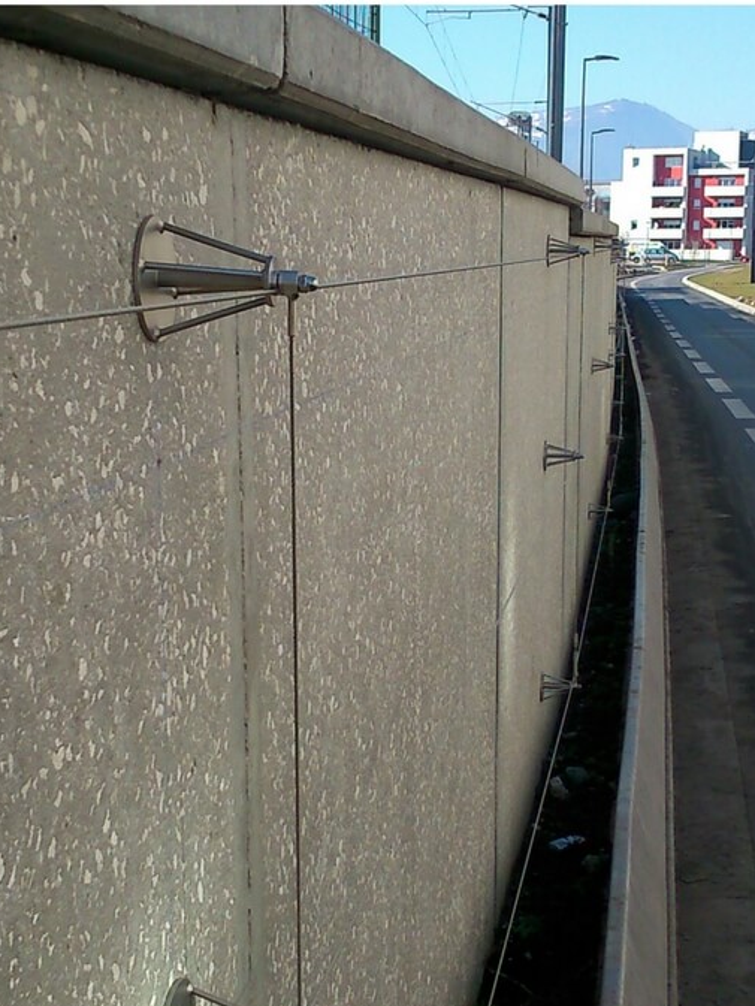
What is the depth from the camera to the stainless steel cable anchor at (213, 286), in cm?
203.1
